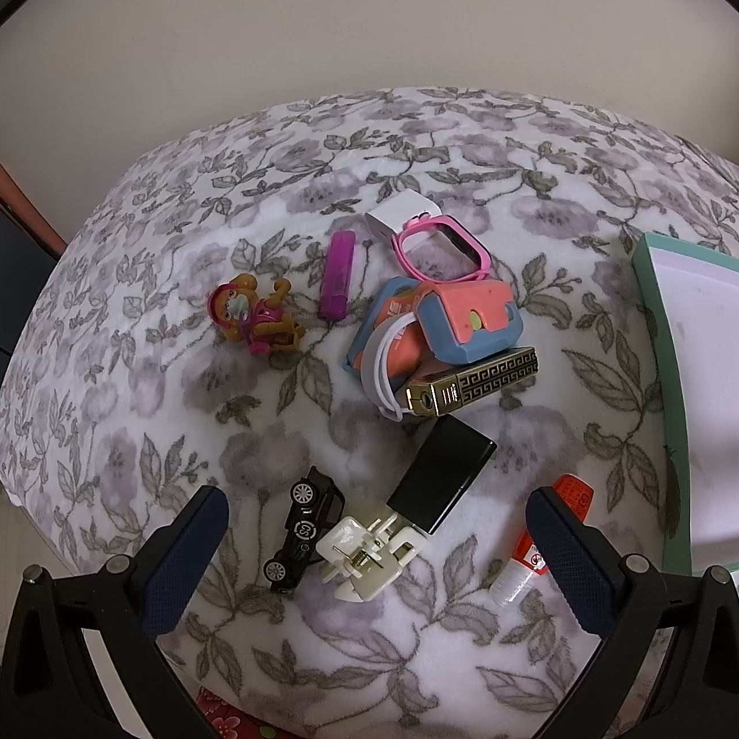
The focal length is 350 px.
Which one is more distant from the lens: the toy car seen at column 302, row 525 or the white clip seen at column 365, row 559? The toy car
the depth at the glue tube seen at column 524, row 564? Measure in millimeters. 146 millimeters
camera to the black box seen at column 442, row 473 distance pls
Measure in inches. 5.8 inches
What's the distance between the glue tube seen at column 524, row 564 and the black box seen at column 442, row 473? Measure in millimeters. 66 millimeters
